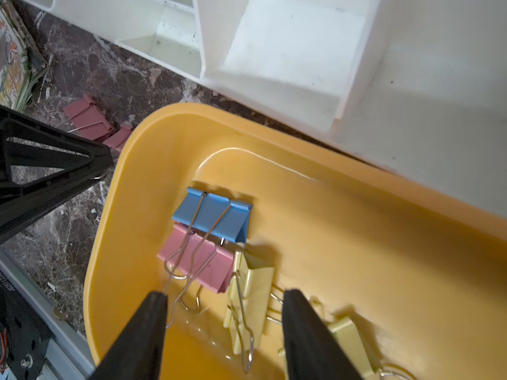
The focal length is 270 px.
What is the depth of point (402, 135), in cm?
14.6
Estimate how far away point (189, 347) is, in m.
0.19
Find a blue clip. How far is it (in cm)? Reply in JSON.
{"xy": [229, 230], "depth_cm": 17.2}
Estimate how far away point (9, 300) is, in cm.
31.6
